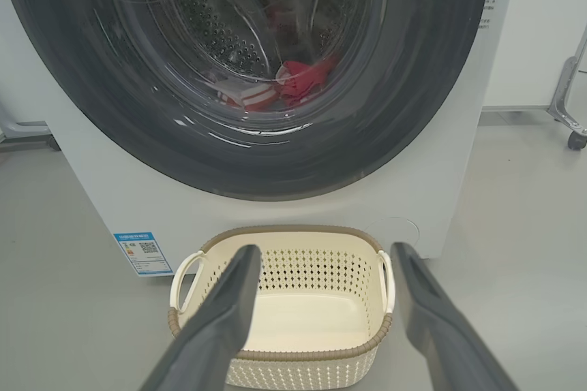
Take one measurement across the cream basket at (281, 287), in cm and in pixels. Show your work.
Physical span ≈ 22.7 cm
Opposite edges: (281, 226), (281, 389)
Span in pixels = 389 - 226 = 163 px
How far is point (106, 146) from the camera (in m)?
0.437
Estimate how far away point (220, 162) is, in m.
0.411
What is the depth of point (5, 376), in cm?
49.4
